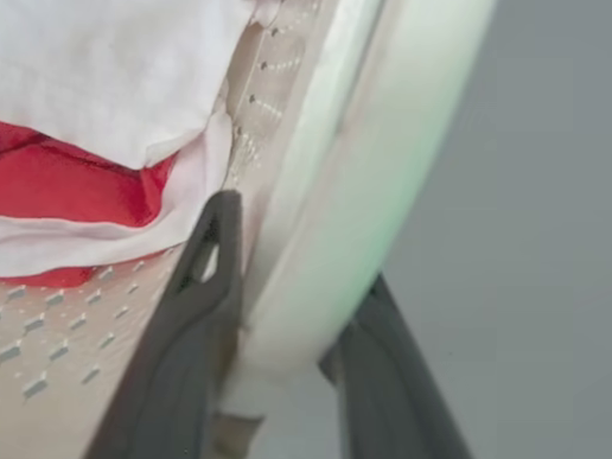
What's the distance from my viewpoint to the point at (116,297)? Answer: 18.6 centimeters
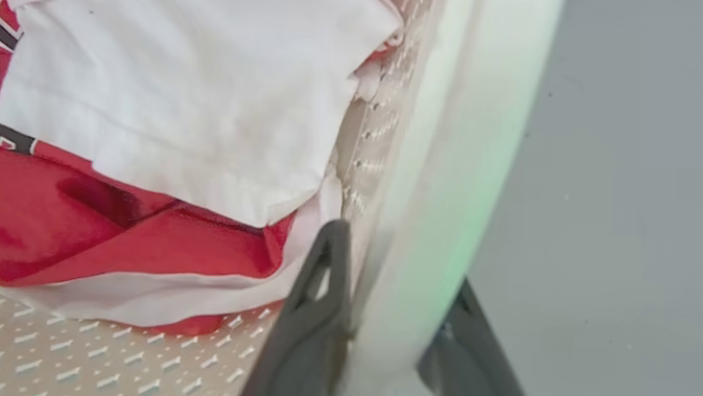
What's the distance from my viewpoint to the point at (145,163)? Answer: 19.7 centimeters
